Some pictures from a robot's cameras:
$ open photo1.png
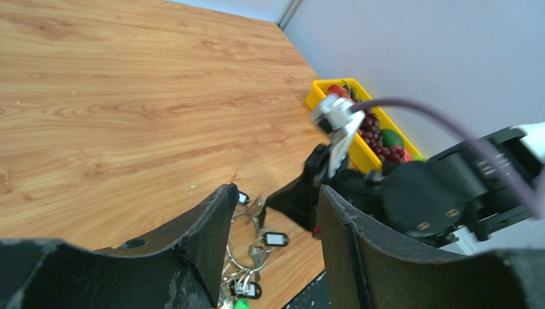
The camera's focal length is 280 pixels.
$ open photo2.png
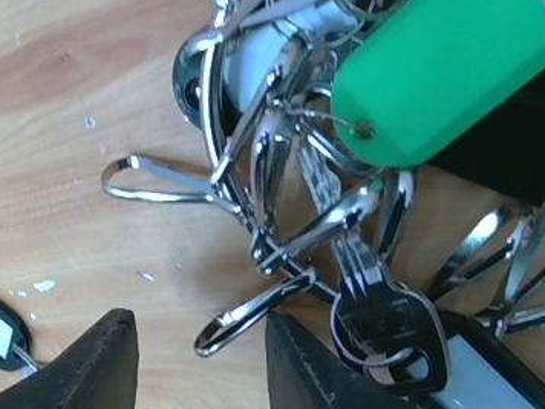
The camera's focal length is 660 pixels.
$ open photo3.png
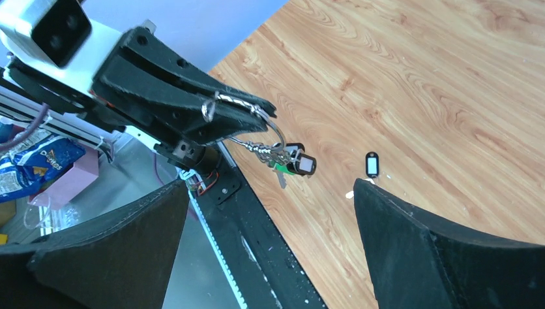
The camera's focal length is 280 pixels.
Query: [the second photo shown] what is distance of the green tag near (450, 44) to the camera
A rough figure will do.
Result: 11 cm
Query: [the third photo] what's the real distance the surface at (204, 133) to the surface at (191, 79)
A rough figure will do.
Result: 6 cm
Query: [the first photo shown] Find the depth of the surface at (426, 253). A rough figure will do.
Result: 6 cm
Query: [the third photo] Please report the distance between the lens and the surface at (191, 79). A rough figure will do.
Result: 21 cm
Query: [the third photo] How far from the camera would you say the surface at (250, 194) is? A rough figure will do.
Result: 57 cm
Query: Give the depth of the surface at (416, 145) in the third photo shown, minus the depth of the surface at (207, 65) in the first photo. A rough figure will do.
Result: -14 cm
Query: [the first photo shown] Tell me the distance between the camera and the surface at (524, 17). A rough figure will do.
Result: 61 cm
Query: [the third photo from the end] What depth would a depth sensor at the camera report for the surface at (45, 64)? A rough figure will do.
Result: 40 cm
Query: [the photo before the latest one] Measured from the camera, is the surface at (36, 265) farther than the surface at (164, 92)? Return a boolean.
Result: true
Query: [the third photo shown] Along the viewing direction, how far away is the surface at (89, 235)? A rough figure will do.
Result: 8 cm
